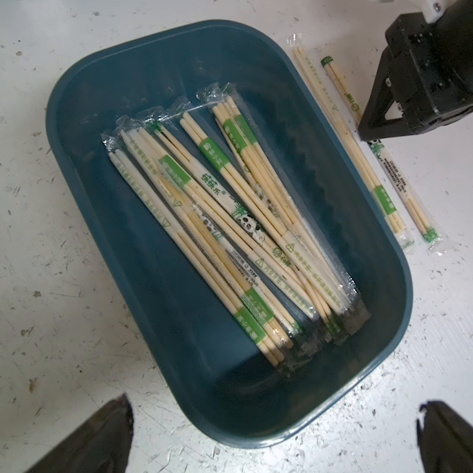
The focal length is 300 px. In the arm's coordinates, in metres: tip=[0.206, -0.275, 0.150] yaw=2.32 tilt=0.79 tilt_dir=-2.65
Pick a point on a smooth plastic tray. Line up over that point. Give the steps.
Smooth plastic tray: pixel (247, 406)
Spot straight below the gripper: (232, 371)
Gap right in the picture ≈ 0.009 m
Gap up in the picture ≈ -0.020 m
Picture right, in the arm's axes = (cos(yaw), sin(yaw)) = (cos(2.32), sin(2.32)) = (-0.681, 0.732)
Picture up, in the arm's axes = (-sin(yaw), cos(yaw)) = (-0.732, -0.681)
Move = gap right × picture right + gap up × picture up = 0.009 × (-0.681, 0.732) + (-0.020) × (-0.732, -0.681) = (0.009, 0.020) m
Goal = tip + move = (0.206, -0.275) + (0.009, 0.020) = (0.215, -0.255) m
Distance to move = √(0.009² + 0.020²) = 0.022 m
Already lined up (within 0.02 m)? 0.022 ≥ 0.02, so no
